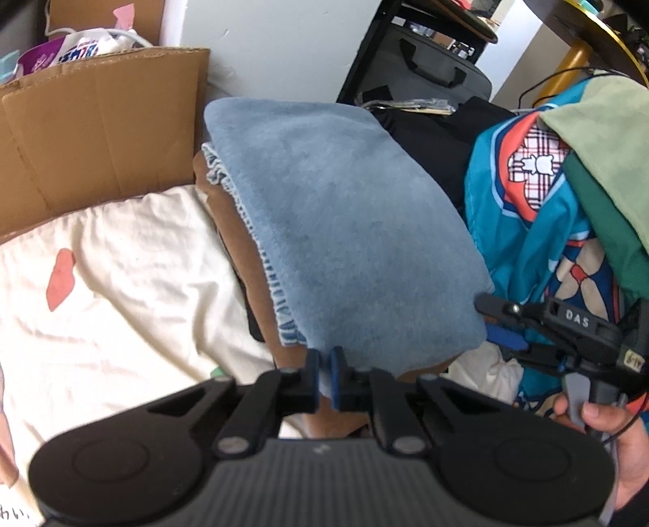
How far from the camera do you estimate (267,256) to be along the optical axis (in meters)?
0.174

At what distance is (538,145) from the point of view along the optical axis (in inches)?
9.78

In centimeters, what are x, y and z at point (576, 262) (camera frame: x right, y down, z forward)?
(30.3, -2.0, 25.7)

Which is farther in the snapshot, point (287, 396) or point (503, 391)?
point (503, 391)

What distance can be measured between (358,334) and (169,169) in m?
0.314

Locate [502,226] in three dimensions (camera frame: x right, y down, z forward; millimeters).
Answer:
(226, -68, 319)

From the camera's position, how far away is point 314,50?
0.960 feet

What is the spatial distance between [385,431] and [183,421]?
0.050 m

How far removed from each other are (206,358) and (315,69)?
368 mm

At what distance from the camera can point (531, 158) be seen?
10.23 inches

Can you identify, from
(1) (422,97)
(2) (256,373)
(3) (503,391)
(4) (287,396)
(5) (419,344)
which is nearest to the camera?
(4) (287,396)

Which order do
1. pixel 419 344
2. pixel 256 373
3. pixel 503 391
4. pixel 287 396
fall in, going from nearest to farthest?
pixel 287 396 < pixel 419 344 < pixel 256 373 < pixel 503 391

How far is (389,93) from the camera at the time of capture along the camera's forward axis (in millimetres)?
544

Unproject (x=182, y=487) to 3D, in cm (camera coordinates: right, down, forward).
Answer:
(-2.7, 4.0, 4.2)

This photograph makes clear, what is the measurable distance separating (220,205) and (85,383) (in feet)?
0.699

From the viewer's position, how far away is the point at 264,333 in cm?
21.2

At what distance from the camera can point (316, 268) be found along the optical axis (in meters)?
0.176

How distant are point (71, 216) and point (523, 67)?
2261 millimetres

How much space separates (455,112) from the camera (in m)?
0.478

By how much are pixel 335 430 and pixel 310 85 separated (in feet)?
1.312

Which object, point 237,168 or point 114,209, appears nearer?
point 237,168

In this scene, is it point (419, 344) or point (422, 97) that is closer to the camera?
point (419, 344)

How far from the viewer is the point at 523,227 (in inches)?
11.92
